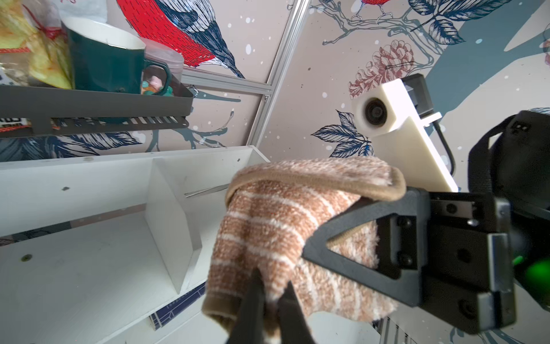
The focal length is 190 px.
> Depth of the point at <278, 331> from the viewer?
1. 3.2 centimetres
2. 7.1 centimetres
2.
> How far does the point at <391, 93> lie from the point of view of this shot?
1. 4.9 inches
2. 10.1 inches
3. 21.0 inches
1.
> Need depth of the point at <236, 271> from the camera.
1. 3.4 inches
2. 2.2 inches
1.
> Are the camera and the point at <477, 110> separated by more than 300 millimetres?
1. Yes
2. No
1.
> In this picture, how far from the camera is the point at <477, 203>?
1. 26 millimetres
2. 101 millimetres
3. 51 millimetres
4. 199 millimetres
2.
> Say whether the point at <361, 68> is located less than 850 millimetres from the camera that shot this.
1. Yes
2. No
1.
